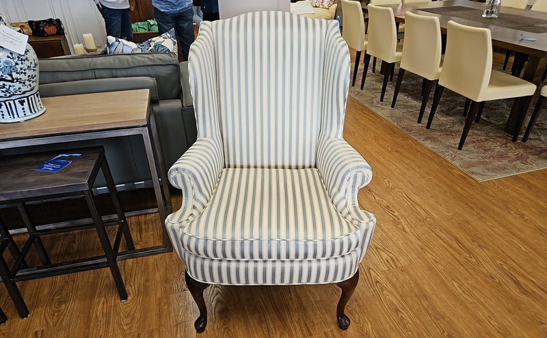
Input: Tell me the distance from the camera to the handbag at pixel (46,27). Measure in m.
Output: The depth is 4.2 m.
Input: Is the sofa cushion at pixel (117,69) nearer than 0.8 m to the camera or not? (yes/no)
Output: No.
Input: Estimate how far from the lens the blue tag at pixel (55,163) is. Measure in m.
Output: Roughly 1.7 m.
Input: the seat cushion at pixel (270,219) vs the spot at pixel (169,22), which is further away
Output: It would be the spot at pixel (169,22).
